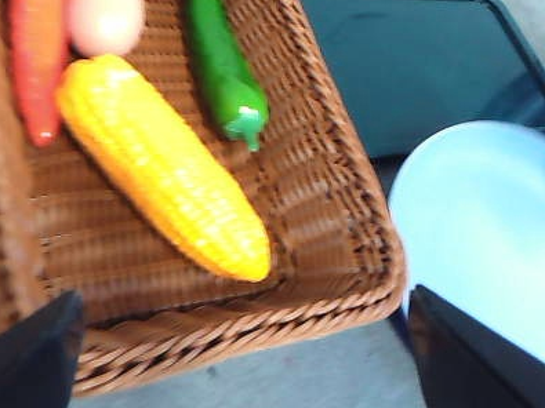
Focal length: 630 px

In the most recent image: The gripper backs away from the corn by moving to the right.
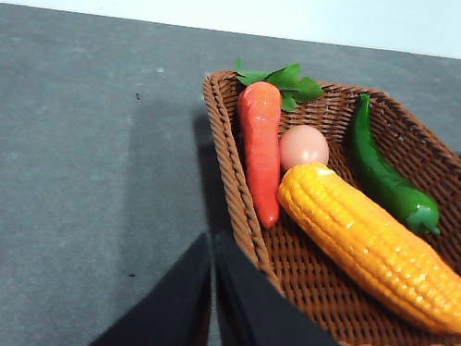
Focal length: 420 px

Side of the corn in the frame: right.
